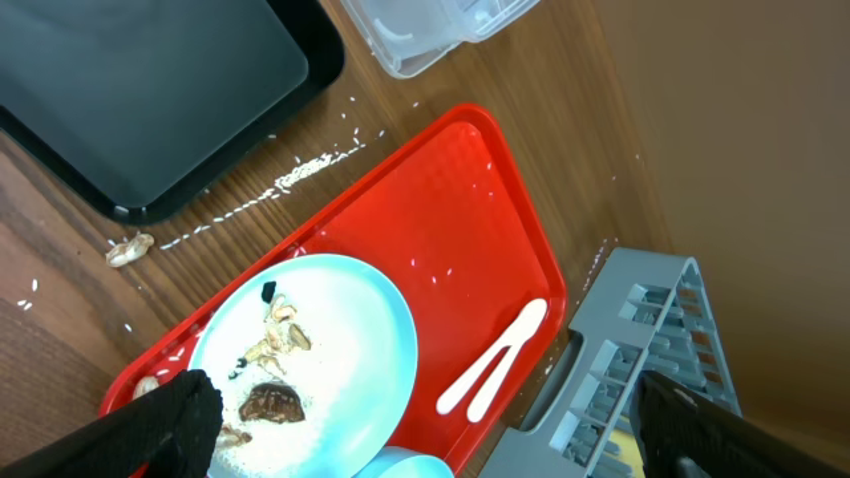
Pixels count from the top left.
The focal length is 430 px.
Seen from the wrist camera, the white spoon located at (521, 329) is offset from the fingertips by 0.11 m right.
Measured at the fingertips, my distance to the large light blue plate located at (328, 283) is 0.25 m.
Seen from the camera, the white spoon located at (521, 329) lies at a depth of 0.48 m.
